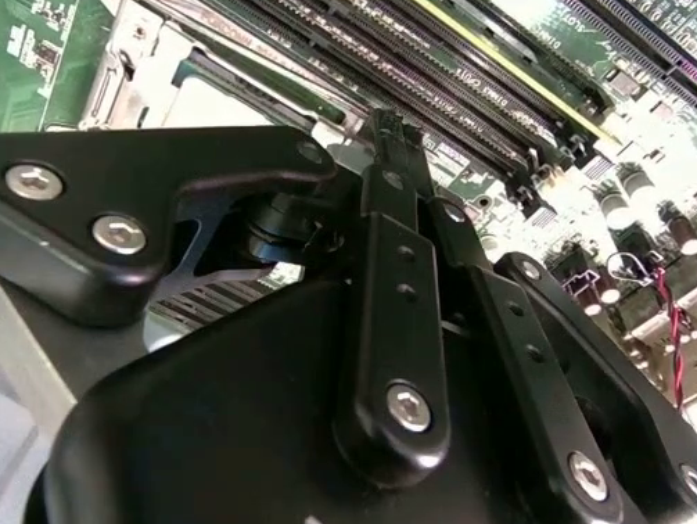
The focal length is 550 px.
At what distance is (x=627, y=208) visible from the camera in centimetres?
16.8

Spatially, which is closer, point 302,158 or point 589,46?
point 302,158

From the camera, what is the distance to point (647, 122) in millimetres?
158

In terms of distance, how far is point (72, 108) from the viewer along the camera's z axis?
173 millimetres

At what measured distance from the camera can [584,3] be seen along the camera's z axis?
13.2cm

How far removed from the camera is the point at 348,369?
2.91 inches

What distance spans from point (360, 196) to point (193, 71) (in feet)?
0.232

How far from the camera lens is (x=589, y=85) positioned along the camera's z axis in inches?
5.93

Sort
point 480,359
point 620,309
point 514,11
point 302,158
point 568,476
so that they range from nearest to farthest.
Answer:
point 568,476 → point 480,359 → point 302,158 → point 514,11 → point 620,309

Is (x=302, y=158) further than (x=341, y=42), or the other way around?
(x=341, y=42)

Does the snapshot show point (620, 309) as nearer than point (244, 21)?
No

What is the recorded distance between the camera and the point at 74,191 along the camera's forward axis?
0.076 meters

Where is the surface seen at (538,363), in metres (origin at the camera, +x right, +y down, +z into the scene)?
(0.031, 0.017, 0.090)

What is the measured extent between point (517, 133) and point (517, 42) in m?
0.026

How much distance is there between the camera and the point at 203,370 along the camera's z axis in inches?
2.67

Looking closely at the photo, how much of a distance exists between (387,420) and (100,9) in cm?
14.5

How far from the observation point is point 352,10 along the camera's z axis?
143 mm

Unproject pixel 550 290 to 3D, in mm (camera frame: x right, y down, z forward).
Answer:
(46, 6, 125)

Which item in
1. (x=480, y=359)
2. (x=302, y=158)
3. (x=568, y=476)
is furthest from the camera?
(x=302, y=158)

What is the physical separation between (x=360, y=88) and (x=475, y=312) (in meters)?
0.085

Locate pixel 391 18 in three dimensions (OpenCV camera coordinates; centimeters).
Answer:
(1.1, -6.5, 14.4)

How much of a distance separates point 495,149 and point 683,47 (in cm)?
5.5

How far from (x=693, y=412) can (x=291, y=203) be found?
14.9 cm
